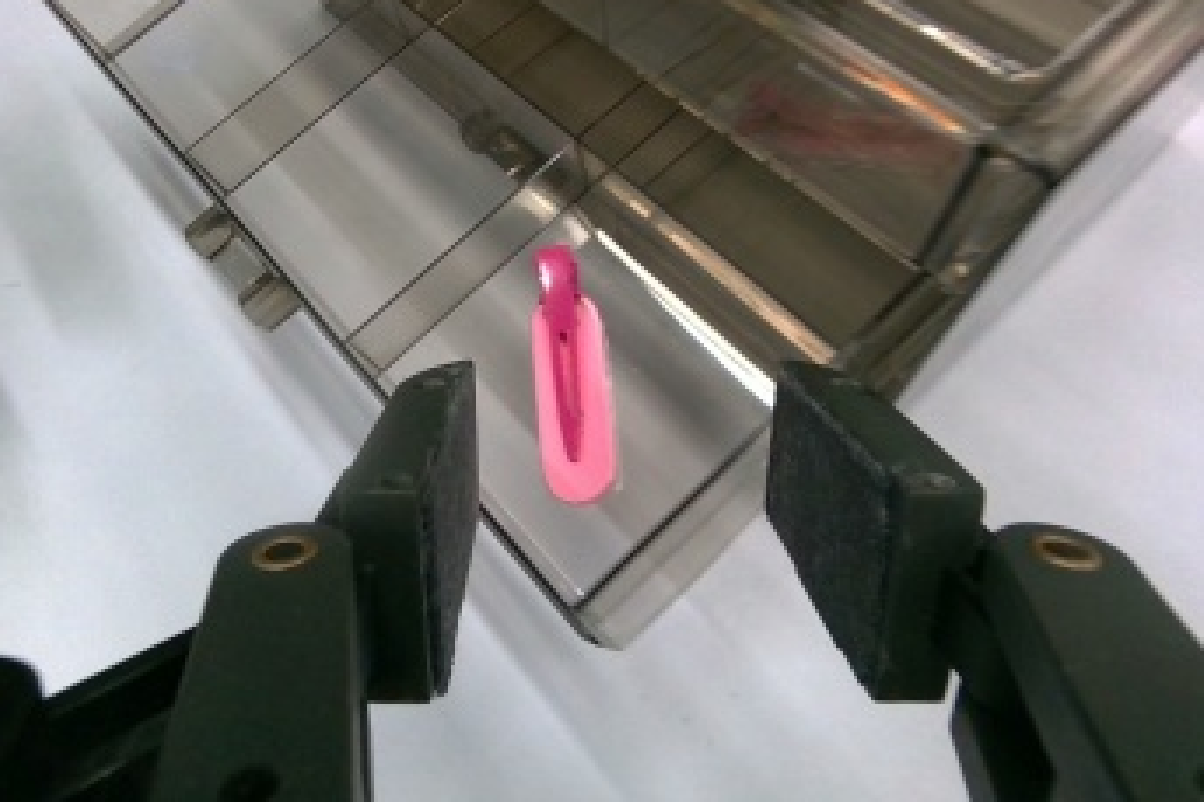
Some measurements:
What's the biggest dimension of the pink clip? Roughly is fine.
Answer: Approximately 0.05 meters
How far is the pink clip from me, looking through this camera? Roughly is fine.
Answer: Approximately 0.15 meters
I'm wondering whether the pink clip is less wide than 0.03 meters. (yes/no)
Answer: Yes
